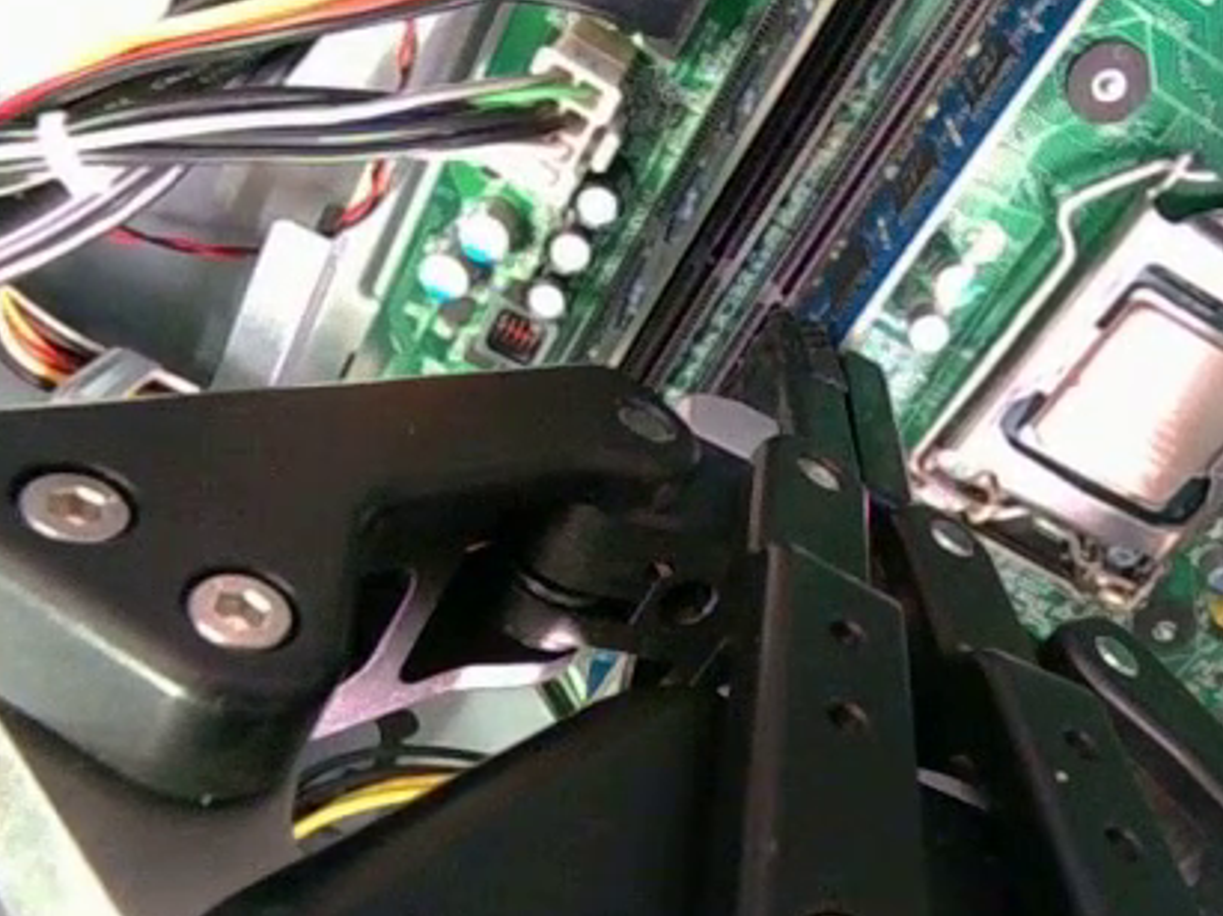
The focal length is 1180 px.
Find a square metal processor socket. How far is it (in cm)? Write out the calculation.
Pixel: (1161, 394)
Opposite edges: (1091, 484), (1216, 333)
Span in the image = √((1216 − 1091)² + (484 − 333)²) = 196 px
Physical span ≈ 3.2 cm
Depth = focal length × physical span ÷ span in the image = 1180 × 3.2 ÷ 196 = 19.3 cm
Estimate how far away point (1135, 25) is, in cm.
16.7
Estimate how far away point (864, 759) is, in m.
0.08
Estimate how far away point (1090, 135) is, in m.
0.18
